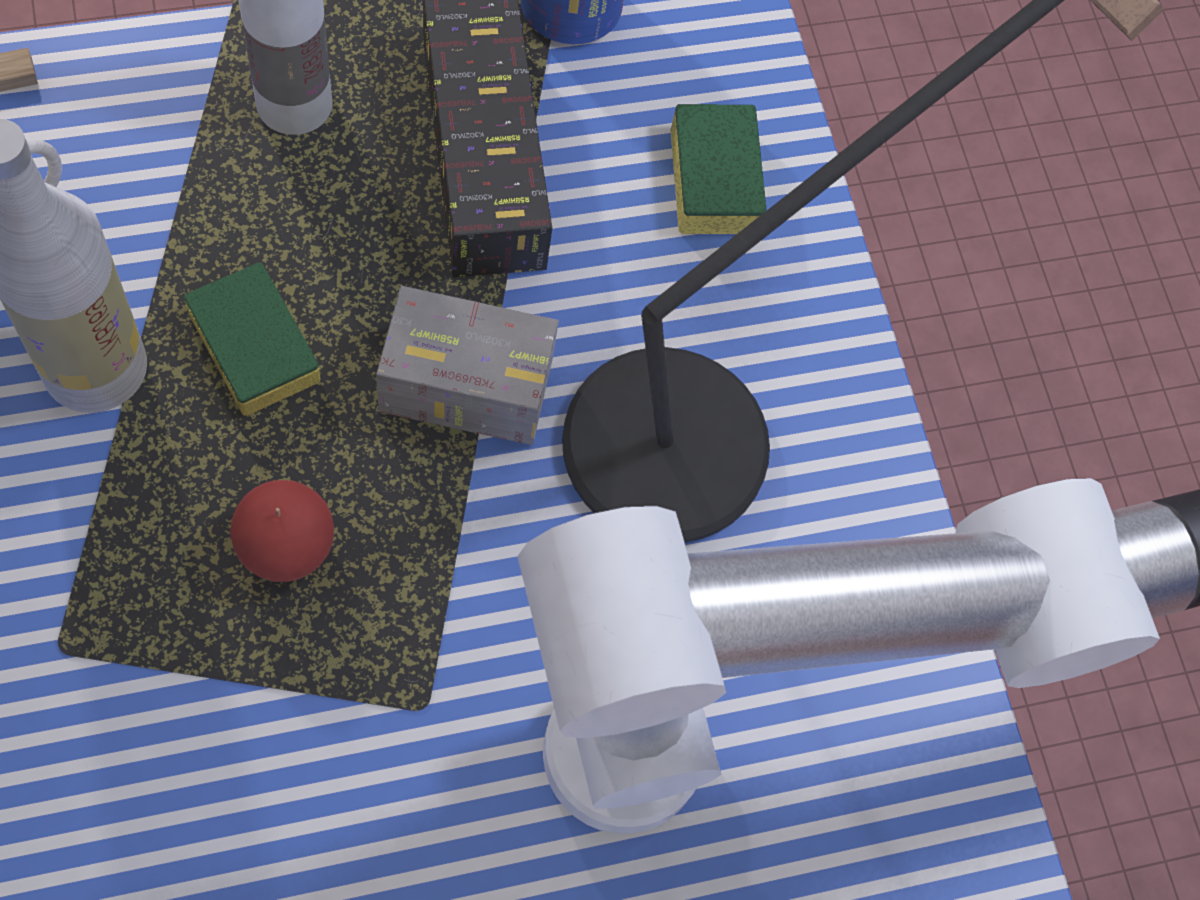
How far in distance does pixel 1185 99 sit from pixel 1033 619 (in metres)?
1.696

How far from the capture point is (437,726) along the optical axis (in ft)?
3.790

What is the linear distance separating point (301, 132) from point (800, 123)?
0.403 m

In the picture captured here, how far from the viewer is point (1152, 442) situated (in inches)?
84.62

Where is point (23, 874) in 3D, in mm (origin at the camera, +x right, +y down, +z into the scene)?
(-376, 277, 1092)

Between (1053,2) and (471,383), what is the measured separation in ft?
1.511

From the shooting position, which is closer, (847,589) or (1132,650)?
(847,589)

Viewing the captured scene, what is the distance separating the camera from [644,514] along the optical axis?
812 millimetres

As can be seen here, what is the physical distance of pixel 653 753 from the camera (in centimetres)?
100.3

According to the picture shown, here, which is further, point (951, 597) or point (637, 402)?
point (637, 402)

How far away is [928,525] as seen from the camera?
1.247 m

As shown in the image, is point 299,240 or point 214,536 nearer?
point 214,536

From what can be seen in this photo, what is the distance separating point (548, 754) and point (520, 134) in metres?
0.464

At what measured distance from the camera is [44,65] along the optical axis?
132.3 centimetres

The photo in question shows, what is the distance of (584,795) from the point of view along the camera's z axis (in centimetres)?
111.2

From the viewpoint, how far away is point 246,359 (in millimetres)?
1211

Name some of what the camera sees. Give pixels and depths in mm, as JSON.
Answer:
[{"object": "box", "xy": [466, 365], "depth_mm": 1184}, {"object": "sponge", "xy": [717, 167], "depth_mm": 1306}]

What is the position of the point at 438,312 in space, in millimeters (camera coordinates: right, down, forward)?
(-116, -98, 1198)
